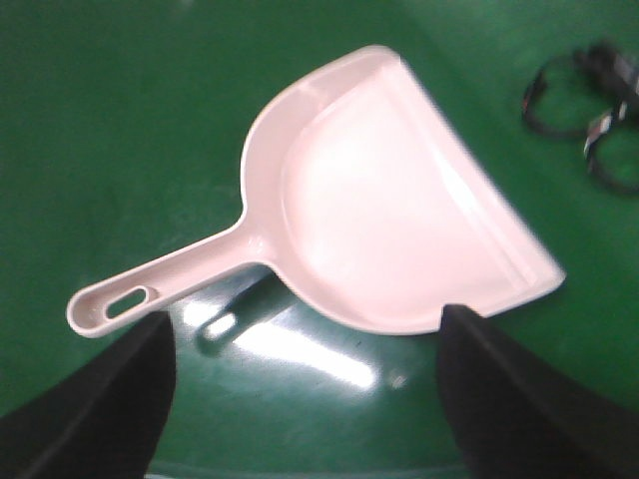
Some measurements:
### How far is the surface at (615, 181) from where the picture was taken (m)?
0.339

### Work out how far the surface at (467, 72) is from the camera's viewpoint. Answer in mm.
389

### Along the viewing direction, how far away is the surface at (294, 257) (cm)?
35.5

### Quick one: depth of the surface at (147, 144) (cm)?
44.9

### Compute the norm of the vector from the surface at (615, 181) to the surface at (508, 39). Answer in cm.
13.6

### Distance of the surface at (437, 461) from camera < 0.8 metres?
Yes.

